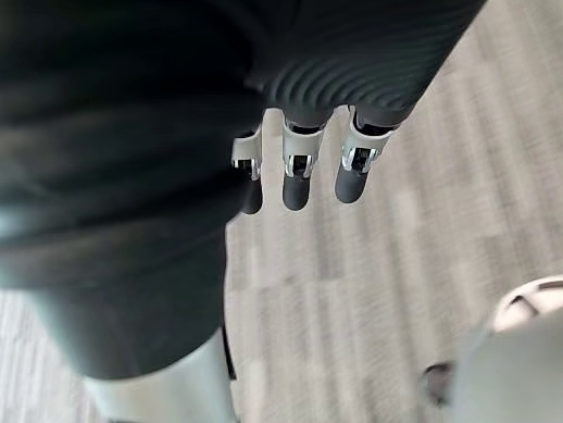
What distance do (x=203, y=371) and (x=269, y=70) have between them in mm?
60

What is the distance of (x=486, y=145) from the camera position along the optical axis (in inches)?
24.06

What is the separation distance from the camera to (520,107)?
0.61 metres

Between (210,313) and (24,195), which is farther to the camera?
(210,313)

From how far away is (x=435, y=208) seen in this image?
610 millimetres

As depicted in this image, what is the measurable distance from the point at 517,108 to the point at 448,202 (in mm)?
209

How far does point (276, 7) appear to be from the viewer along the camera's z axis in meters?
0.05

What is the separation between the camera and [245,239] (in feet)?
2.41

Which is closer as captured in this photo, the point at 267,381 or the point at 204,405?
the point at 204,405

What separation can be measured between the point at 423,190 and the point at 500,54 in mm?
299

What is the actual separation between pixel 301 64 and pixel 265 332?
0.65 metres

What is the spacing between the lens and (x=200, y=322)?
0.06 m

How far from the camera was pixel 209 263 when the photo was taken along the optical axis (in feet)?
0.20

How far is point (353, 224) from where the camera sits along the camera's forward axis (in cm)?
65.3

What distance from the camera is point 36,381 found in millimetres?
860

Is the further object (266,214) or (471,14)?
(266,214)

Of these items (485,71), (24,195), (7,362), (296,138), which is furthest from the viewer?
(7,362)

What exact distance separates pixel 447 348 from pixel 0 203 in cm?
62.7

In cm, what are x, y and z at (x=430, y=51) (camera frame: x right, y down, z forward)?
(3.4, -3.6, 7.8)

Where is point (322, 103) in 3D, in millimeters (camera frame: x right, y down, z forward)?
(10, -26, 83)

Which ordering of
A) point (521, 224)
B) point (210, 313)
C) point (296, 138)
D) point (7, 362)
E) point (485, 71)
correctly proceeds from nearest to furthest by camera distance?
point (210, 313) < point (296, 138) < point (521, 224) < point (485, 71) < point (7, 362)

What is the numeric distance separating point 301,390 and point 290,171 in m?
0.56

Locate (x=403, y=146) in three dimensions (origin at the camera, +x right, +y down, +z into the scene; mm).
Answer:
(241, -127, 664)
